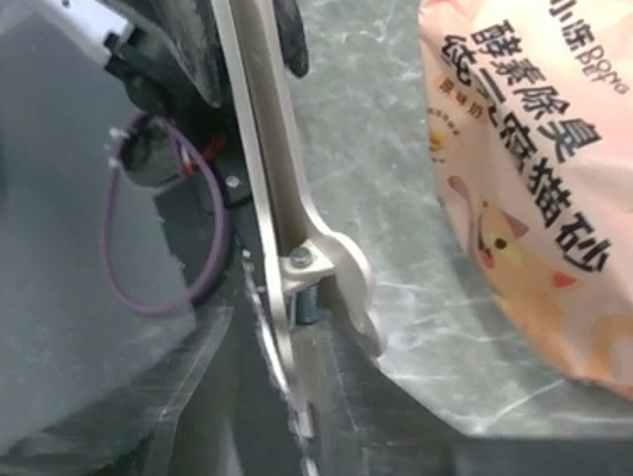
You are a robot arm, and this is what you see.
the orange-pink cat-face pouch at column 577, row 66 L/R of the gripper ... right
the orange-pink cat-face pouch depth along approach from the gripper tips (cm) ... 19
